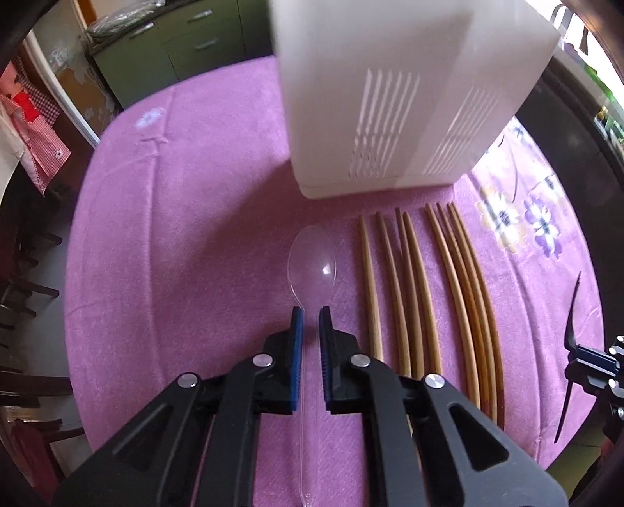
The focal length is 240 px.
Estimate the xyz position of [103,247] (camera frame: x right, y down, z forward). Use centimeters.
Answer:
(-18.0, -0.8, 15.2)

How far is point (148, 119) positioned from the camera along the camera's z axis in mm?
206

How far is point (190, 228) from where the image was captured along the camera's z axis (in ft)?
0.508

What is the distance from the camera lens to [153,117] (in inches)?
8.14

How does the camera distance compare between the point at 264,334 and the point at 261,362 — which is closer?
the point at 261,362

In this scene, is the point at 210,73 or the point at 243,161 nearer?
the point at 243,161

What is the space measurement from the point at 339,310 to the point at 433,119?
0.384ft

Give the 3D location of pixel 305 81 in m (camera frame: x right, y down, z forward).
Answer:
(-0.002, -0.064, 0.072)

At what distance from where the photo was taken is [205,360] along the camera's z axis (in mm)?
126

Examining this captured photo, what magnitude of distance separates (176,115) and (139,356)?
24.0 centimetres

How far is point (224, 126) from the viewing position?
189 mm

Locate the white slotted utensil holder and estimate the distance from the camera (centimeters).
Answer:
(406, 101), 8.3 centimeters

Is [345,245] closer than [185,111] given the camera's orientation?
Yes

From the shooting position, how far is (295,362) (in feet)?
0.261

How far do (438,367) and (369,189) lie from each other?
0.407 ft

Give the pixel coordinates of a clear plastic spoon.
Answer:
(312, 257)

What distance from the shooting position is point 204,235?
153 millimetres

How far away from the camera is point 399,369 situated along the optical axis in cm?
12.2

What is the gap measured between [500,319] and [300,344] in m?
0.148
